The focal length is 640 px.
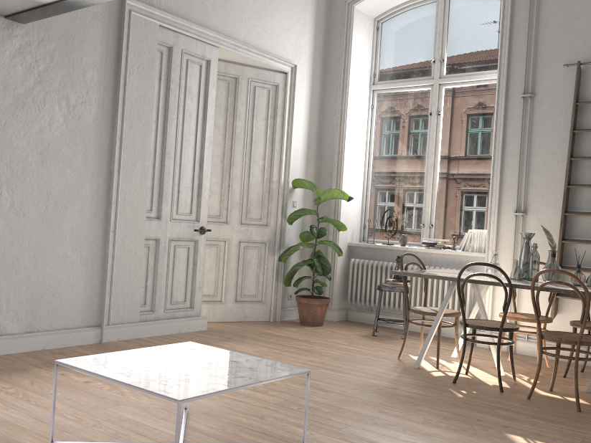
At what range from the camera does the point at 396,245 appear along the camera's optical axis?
7.56 meters

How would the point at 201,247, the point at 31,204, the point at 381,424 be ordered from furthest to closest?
the point at 201,247 > the point at 31,204 > the point at 381,424

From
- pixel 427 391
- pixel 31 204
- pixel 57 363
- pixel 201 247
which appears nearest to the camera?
pixel 57 363

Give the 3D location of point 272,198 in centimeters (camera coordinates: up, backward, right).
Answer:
(26, -714, -26)

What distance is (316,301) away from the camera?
694 centimetres

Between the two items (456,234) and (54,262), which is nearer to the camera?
(54,262)

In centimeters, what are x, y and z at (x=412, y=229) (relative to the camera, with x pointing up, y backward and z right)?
(-10, -750, 138)

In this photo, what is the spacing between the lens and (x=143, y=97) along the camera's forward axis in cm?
561

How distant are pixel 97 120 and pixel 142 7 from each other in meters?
1.10

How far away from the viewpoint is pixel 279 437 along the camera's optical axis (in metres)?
3.25

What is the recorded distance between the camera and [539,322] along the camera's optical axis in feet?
14.5

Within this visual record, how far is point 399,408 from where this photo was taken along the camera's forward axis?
3.94 meters

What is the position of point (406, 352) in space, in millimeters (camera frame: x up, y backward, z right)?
(-1204, -5850, 1019)

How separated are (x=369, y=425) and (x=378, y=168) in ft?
15.3

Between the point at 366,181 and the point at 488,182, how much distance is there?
153cm

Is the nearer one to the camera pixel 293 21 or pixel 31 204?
pixel 31 204

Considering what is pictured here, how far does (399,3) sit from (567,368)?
4.66 metres

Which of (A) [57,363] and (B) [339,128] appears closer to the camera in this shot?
(A) [57,363]

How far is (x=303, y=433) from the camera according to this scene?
335cm

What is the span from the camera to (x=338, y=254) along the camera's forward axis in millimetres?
7115

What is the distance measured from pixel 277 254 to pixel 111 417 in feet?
12.9

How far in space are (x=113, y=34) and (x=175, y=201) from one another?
159 centimetres

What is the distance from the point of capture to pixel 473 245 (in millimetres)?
6809
